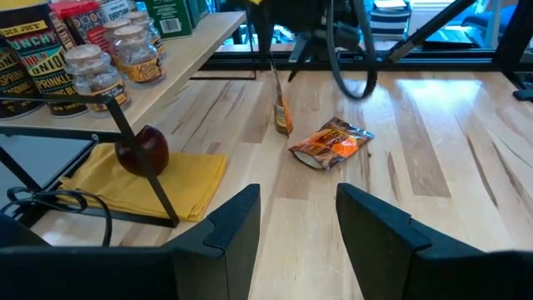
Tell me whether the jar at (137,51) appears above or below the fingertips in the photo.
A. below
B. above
B
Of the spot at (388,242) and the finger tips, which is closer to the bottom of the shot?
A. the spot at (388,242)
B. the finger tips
A
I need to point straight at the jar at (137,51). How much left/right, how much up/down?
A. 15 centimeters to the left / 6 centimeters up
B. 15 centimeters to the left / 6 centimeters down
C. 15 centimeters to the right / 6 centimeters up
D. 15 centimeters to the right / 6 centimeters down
A
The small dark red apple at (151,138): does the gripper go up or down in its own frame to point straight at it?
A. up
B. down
B
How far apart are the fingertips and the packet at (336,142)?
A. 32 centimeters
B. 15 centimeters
A
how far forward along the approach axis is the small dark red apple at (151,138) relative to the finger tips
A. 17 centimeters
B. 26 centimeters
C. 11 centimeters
B
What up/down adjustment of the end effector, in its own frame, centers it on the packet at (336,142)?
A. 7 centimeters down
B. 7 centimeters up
A
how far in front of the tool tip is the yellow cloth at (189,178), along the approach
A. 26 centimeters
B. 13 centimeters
A
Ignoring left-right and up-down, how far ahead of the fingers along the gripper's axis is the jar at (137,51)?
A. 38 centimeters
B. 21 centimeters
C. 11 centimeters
B
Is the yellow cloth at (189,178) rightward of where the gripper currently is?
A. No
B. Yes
A
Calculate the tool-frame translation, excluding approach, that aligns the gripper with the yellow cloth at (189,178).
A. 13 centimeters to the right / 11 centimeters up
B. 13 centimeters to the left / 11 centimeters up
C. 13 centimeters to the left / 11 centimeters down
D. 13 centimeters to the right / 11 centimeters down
C
